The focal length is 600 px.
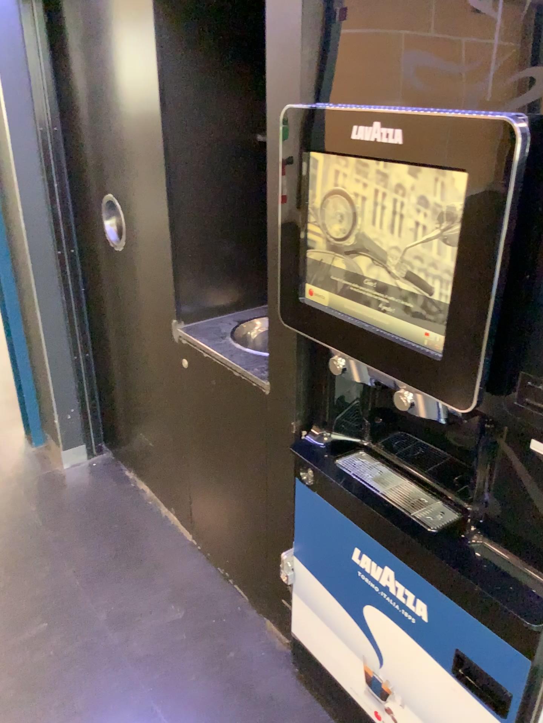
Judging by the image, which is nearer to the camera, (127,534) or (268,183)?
(268,183)

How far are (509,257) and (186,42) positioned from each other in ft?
3.90

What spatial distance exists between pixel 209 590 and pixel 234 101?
155cm

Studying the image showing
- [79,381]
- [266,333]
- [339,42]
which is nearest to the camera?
[339,42]

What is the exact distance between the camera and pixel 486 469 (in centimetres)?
103

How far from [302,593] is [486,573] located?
67 cm

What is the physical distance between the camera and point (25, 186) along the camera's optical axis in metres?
2.18

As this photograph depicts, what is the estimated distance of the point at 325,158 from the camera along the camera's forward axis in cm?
107

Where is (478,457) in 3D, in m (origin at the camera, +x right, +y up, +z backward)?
(0.36, -0.18, -1.04)

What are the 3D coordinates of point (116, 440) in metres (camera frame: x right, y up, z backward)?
(-0.69, -0.39, -2.69)

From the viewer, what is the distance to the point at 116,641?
1825mm

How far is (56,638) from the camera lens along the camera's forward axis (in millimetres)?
1840

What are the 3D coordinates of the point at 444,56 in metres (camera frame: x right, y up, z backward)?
(0.24, 0.41, -0.84)

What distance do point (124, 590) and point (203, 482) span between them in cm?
44

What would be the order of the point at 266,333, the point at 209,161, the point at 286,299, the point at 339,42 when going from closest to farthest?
the point at 339,42, the point at 286,299, the point at 266,333, the point at 209,161

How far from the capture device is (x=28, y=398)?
2.79 m

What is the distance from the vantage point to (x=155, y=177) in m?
1.76

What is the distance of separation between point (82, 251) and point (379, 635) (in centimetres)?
177

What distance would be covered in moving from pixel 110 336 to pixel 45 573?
906 mm

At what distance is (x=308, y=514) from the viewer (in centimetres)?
149

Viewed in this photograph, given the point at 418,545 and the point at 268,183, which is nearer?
the point at 418,545

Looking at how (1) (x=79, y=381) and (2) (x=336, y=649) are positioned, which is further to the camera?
(1) (x=79, y=381)

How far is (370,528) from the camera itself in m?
1.27
